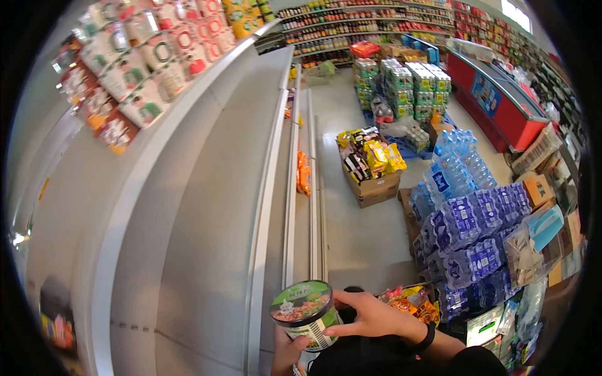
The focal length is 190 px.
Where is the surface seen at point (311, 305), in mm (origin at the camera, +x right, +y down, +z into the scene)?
(20, 182, 270)

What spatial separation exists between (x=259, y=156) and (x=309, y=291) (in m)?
0.508

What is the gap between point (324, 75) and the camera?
3188mm

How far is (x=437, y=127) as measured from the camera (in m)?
1.495

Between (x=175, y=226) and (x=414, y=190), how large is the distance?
1.548m

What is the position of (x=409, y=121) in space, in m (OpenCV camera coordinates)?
(1.071, -0.672, 1.555)

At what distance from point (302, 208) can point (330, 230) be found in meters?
0.476

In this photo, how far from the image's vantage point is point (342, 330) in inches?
9.82

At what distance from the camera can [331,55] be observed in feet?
10.754

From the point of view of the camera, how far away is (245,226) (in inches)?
21.32

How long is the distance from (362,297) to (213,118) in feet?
3.638

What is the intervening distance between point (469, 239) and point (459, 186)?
0.429 meters

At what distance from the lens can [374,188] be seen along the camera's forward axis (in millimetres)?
1472

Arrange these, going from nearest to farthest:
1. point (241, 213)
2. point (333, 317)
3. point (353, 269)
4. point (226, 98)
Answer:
point (333, 317) → point (241, 213) → point (226, 98) → point (353, 269)

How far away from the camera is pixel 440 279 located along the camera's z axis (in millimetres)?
766

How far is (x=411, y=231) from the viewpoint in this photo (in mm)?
1411

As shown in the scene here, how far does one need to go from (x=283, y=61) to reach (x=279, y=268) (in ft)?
4.369

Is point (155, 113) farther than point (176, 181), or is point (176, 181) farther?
point (176, 181)

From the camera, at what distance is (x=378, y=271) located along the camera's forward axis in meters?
1.300

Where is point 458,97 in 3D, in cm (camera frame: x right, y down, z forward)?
(231.9, -135.7, 181.5)

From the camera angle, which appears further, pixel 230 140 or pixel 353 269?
pixel 353 269

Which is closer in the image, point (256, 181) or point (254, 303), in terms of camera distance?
point (254, 303)

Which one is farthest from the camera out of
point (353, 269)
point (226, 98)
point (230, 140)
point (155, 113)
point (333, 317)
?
point (353, 269)
